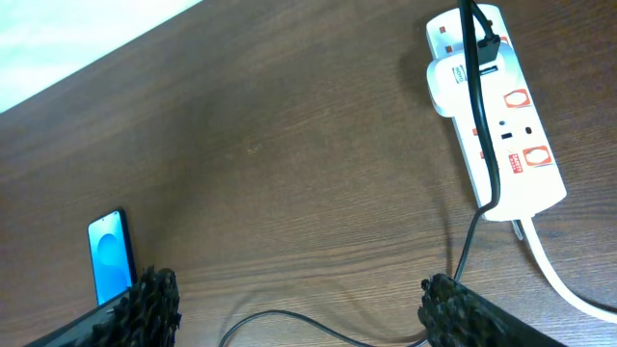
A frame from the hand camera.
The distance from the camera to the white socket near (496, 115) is 28 centimeters.
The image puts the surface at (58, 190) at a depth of 53 centimeters.
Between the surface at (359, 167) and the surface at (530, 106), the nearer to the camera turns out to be the surface at (530, 106).
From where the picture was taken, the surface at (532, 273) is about 27 centimeters away.
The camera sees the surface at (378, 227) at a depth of 33 centimeters.
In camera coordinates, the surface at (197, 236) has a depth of 41 centimeters.
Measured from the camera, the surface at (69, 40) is 48 centimeters away.
